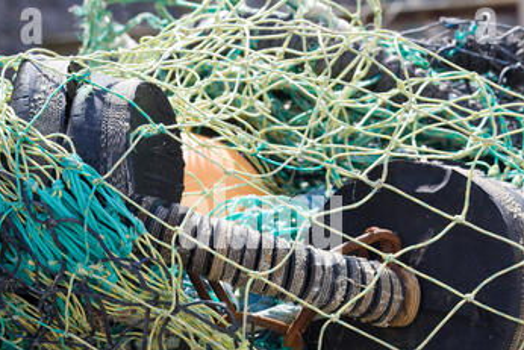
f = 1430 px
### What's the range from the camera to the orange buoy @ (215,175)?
1996 mm

